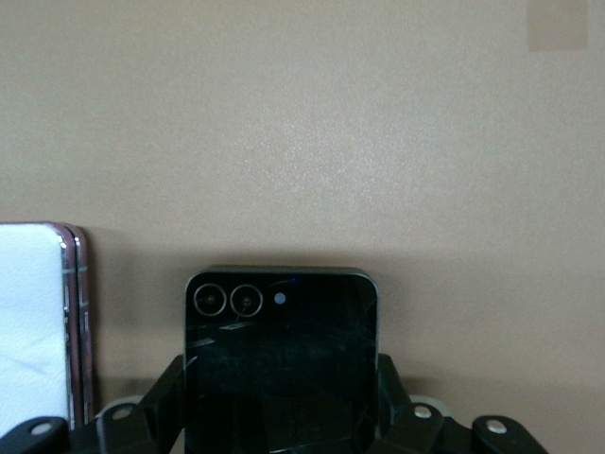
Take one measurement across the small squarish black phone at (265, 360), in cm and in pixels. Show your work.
Real size ≈ 6.7 cm
Edge pixels: (184, 360), (376, 360)
Apparent size = 376 − 184 = 192 px
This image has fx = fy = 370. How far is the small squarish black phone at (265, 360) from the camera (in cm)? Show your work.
Distance from the camera = focal length × real size / apparent size = 370 × 6.7 / 192 = 12.9 cm
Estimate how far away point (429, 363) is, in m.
0.147
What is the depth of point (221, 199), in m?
0.146
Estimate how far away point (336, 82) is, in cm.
14.4
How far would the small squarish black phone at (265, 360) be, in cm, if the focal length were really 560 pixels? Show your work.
Distance from the camera = focal length × real size / apparent size = 560 × 6.7 / 192 = 19.5 cm
